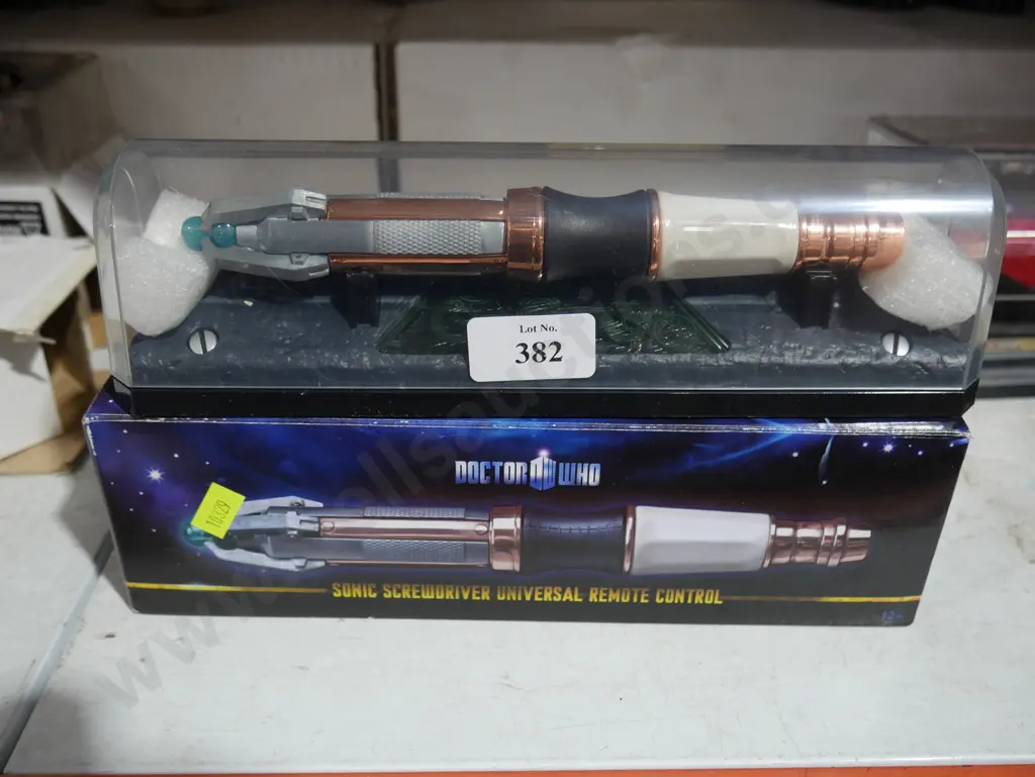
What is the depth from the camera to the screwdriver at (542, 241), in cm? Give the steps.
Edge pixels: (180, 232), (905, 232)
True span across the line of sight ≈ 22.3 cm
Apparent span = 905 - 180 = 725 px
Focal length ≈ 960 px
Depth = focal length * true span / apparent span = 960 * 22.3 / 725 = 29.5 cm
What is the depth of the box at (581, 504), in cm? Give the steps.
Edge pixels: (104, 499), (943, 532)
True span across the line of sight ≈ 29.4 cm
Apparent span = sqrt((943 - 104)^2 + (532 - 499)^2) = 840 px
Depth = focal length * true span / apparent span = 960 * 29.4 / 840 = 33.6 cm
